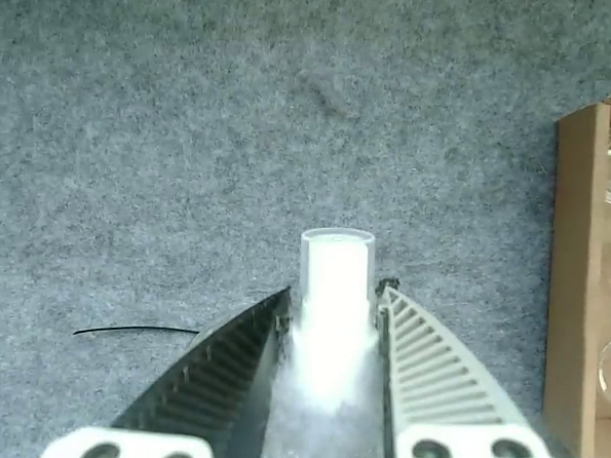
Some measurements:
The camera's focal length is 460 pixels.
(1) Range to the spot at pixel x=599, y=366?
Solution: 22.6cm
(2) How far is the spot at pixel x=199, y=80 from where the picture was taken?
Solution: 23.7cm
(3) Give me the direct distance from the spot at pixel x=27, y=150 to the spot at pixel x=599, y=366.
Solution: 31.4cm
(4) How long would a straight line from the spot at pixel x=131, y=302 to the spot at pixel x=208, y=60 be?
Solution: 13.3cm
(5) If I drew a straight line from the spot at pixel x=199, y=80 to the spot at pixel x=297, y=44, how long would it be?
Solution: 5.2cm
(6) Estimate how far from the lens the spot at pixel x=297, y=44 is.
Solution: 23.1cm
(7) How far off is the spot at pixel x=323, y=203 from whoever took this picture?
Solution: 23.5cm
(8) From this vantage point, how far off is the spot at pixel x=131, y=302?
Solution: 25.1cm
